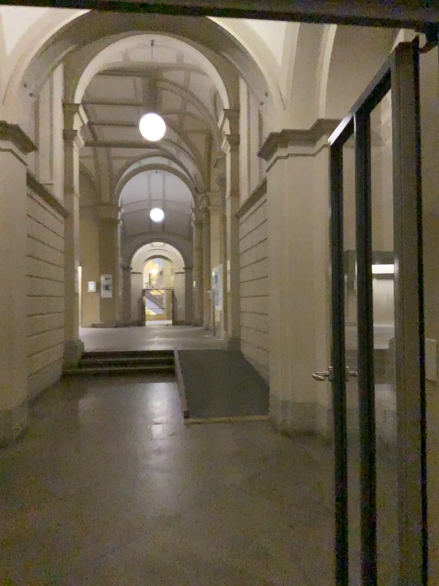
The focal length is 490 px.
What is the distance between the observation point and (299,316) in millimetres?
4887

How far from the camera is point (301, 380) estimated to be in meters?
4.87

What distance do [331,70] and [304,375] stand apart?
2.97 m

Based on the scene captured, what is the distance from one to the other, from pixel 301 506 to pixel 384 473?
5.77 feet

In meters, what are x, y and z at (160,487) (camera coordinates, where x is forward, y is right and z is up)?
(3.55, -0.42, -1.46)

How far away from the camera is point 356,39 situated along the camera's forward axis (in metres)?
4.64

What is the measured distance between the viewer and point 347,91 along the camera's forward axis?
464 cm

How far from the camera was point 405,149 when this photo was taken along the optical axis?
139cm

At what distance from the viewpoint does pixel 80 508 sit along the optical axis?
321 centimetres

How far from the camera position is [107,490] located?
11.5ft

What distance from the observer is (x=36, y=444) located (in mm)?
4629

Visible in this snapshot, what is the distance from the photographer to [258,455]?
4.24 metres

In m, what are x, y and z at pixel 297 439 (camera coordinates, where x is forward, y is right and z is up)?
(4.72, 0.76, -1.47)

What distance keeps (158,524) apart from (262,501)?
0.74m

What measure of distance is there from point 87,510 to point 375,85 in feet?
9.74

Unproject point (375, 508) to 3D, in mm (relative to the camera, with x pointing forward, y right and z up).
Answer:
(1720, 551, -779)
